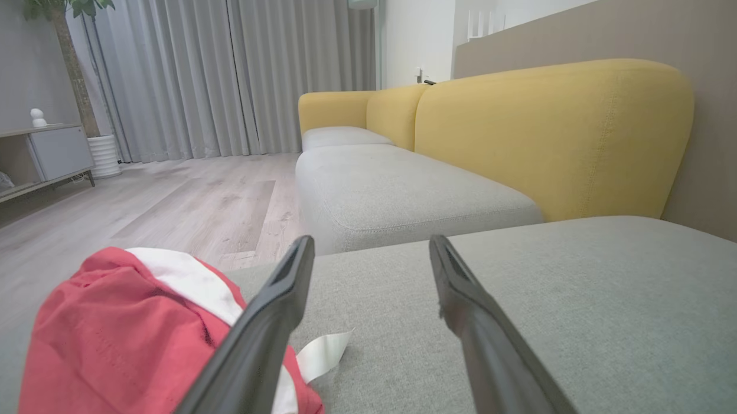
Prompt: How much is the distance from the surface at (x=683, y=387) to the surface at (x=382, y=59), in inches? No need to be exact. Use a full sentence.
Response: The surface at (x=683, y=387) and the surface at (x=382, y=59) sit about 136 in from each other.

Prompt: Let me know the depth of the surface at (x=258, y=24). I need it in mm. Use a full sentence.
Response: In camera coordinates, the surface at (x=258, y=24) has a depth of 3084 mm.

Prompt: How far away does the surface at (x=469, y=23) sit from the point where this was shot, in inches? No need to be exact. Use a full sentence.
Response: The z-distance from the camera to the surface at (x=469, y=23) is 67 in.

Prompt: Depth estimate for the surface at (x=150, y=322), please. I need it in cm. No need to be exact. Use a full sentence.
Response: The camera is separated from the surface at (x=150, y=322) by 16 cm.

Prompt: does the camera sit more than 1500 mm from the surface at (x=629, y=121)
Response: Nope.

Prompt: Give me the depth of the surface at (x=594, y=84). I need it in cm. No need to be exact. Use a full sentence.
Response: The camera sees the surface at (x=594, y=84) at a depth of 65 cm.

